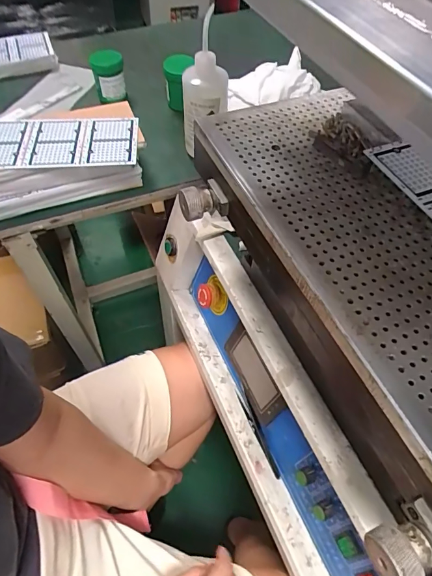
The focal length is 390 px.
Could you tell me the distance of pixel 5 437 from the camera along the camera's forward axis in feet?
1.268

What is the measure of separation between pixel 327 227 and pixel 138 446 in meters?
0.440

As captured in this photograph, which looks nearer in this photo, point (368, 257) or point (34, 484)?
point (368, 257)

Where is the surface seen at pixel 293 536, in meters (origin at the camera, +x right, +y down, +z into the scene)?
(0.097, 0.310, 0.491)

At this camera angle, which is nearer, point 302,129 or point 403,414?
point 403,414

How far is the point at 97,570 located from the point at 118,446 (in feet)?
0.474

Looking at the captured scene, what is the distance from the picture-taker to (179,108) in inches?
31.21

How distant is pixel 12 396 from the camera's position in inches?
15.22

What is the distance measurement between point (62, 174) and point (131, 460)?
44.7 cm

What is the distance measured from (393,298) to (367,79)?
191 millimetres

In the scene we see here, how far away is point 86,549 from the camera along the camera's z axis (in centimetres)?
46.8

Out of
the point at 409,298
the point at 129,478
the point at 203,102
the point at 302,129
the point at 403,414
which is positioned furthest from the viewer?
the point at 203,102

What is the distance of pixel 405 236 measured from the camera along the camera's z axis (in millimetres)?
339

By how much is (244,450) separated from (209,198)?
35.1cm

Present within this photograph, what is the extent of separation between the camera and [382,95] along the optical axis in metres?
0.147

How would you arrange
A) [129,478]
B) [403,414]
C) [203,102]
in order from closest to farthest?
[403,414], [129,478], [203,102]

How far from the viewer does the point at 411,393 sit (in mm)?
258

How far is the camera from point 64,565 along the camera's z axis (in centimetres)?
42.5

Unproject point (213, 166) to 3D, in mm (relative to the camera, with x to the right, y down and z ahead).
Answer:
(-2, -131, 423)

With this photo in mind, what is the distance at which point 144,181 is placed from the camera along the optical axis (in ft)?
2.192

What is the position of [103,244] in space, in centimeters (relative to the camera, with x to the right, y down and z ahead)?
(-44.6, -17.1, 155.2)

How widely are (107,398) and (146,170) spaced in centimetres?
38.7
